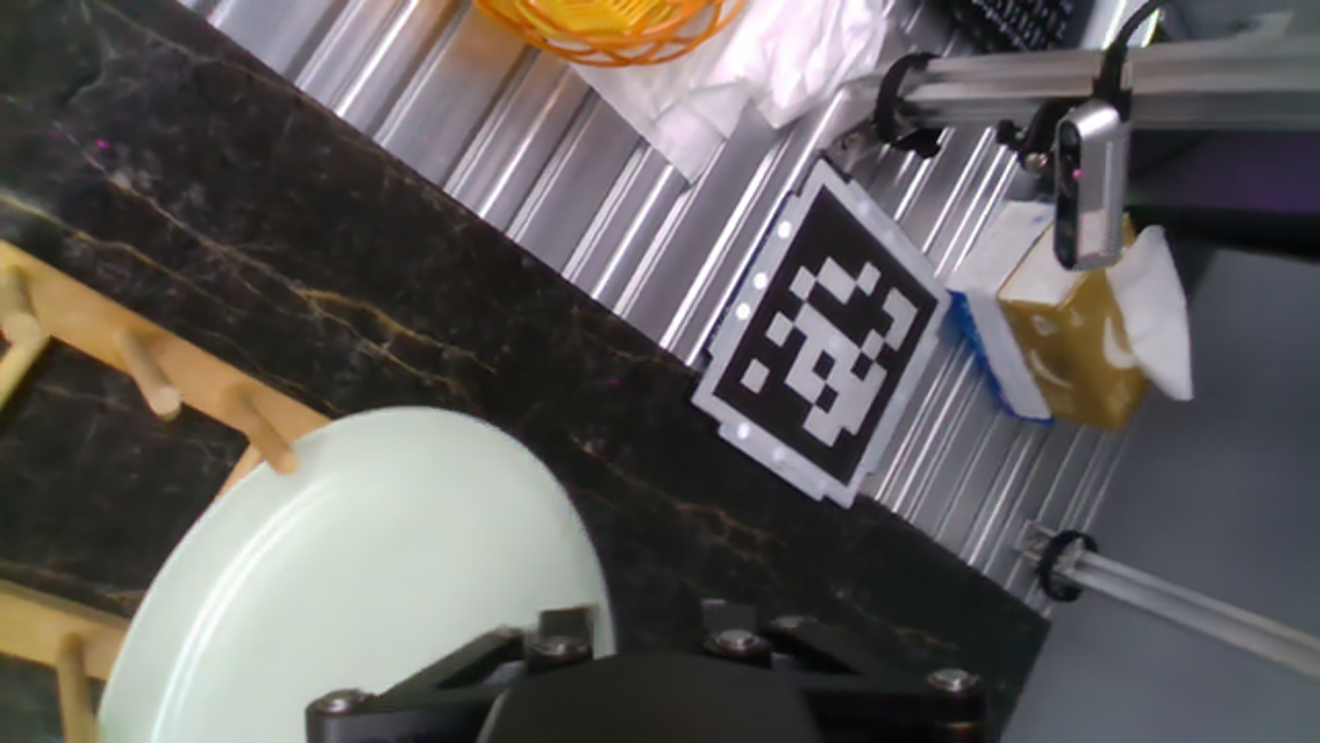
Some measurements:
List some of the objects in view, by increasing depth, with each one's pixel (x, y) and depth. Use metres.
- wooden dish rack: [40, 304]; 0.345 m
- white tissue: [784, 58]; 0.532 m
- black and white marker board: [828, 337]; 0.611 m
- tissue box: [1069, 329]; 0.623 m
- white tissue: [1145, 285]; 0.625 m

